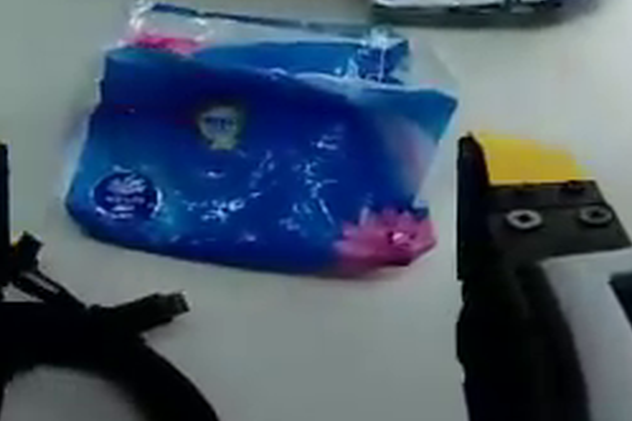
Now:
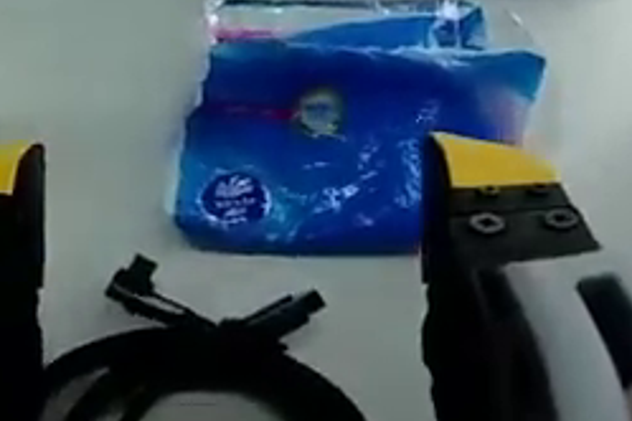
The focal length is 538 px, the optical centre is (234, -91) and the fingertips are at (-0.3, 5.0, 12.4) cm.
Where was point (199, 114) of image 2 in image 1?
[101, 113]
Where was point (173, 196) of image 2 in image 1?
[67, 185]
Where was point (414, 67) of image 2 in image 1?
[320, 94]
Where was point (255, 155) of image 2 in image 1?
[152, 158]
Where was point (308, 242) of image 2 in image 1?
[192, 246]
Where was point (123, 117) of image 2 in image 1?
[33, 107]
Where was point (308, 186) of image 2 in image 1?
[199, 194]
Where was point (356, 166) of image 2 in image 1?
[248, 182]
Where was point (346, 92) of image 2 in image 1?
[250, 110]
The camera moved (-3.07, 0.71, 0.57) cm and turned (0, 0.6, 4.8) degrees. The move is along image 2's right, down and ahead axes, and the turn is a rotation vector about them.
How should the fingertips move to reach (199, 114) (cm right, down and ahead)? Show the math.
Match in image 1: (101, 113)
Lens distortion: too large to triangulate
Depth ≈ 17.3 cm
Right of the camera ≈ -1.2 cm
Down from the camera ≈ 7.0 cm
Offset = (right, down, depth) − fingertips = (-1.2, 7.0, 17.3) − (-0.3, 5.0, 12.4) = (-0.9, 2.0, 4.9) cm
If I closed now, would that point be between the fingertips? no
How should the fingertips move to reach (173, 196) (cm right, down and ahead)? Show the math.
Match in image 1: (67, 185)
Lens distortion: too large to triangulate
Depth ≈ 15.5 cm
Right of the camera ≈ -2.0 cm
Down from the camera ≈ 9.3 cm
Offset = (right, down, depth) − fingertips = (-2.0, 9.3, 15.5) − (-0.3, 5.0, 12.4) = (-1.7, 4.3, 3.1) cm
If I closed now, would that point be between the fingertips? no
